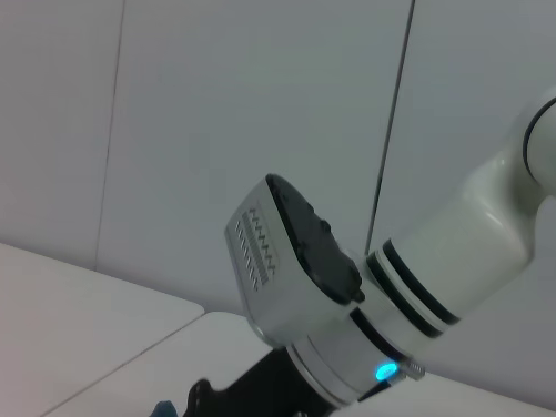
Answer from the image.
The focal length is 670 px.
Along the camera's viewing axis, pixel (367,334) is 40.4 cm out.
The estimated distance from pixel (164,202) to pixel (188,81) is 17.1 cm.
Pixel (188,81) appears at a camera distance of 90.2 cm.
The camera depth at pixel (67,197) is 99.1 cm.
Looking through the camera, pixel (164,202) is about 94.1 cm away.
The distance of pixel (534,343) from pixel (61,193) is about 66.9 cm.
Pixel (534,343) and pixel (61,193) differ in depth, and the closer of them is pixel (534,343).
In the real scene, pixel (367,334) and pixel (67,197) are separated by 69.5 cm, point to point.
